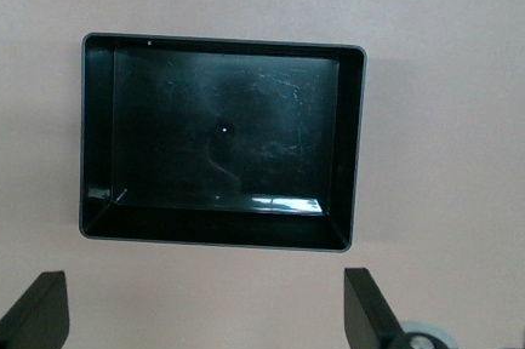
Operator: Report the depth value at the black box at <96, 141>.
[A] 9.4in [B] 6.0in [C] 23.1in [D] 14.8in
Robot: [C] 23.1in
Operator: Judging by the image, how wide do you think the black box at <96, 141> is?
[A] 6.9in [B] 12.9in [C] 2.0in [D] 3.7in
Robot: [B] 12.9in
